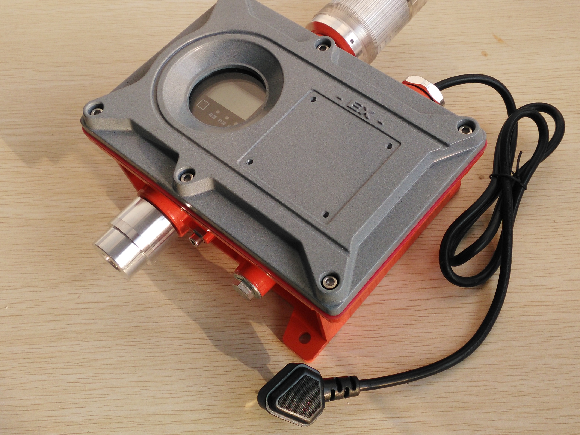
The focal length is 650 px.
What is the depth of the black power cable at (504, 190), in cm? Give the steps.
Edges: (498, 79), (298, 425)
Actual span ≈ 29.7 cm
Apparent span = √((498 − 298)² + (425 − 79)²) = 400 px
Distance from the camera = focal length × actual span ÷ apparent span = 650 × 29.7 ÷ 400 = 48.3 cm
